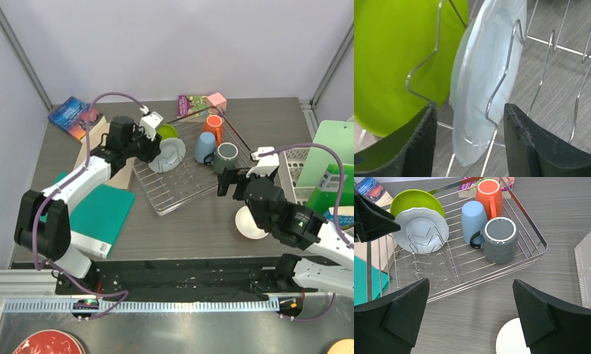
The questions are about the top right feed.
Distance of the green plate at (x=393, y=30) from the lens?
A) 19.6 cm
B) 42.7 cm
A
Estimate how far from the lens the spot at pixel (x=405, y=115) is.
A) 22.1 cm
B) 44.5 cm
A
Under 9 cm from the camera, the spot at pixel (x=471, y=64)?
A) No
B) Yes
A
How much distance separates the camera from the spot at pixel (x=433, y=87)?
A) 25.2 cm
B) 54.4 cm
A
